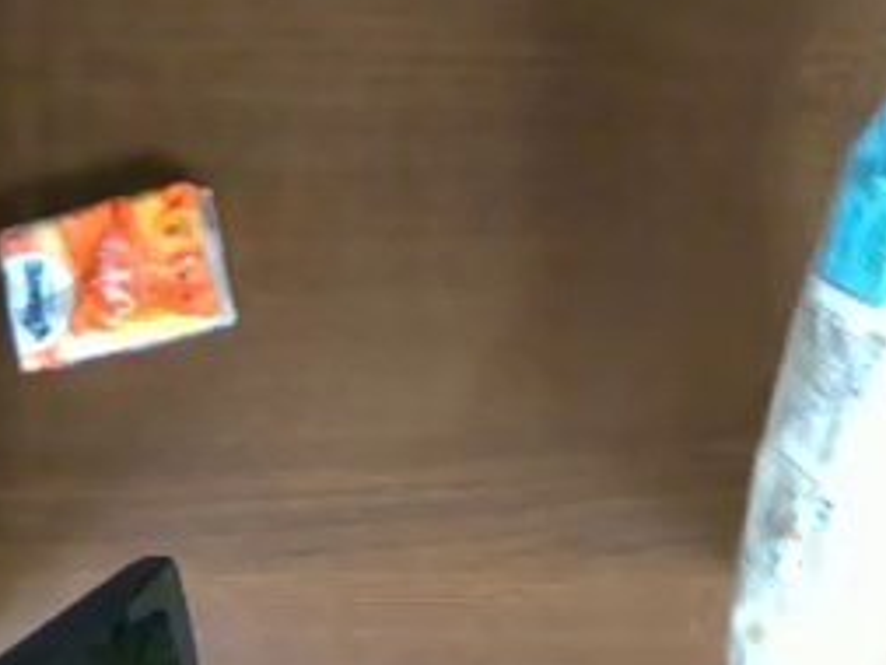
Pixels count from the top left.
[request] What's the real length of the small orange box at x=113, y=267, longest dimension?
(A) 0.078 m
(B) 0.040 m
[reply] A
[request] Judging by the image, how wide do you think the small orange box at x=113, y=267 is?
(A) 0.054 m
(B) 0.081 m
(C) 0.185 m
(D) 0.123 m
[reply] A
